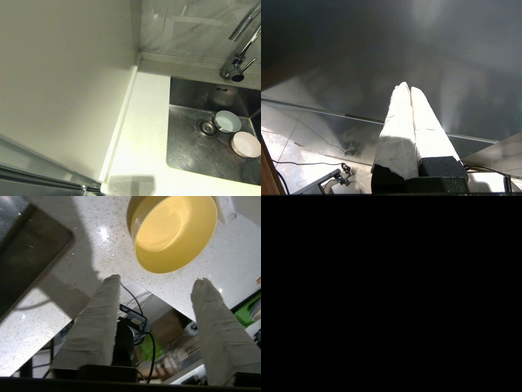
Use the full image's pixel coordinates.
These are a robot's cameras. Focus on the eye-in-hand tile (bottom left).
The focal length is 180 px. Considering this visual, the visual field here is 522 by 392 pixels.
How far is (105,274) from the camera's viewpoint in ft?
0.99

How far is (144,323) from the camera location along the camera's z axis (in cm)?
47.7

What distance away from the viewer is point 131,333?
0.45 meters

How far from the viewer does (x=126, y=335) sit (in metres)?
0.44

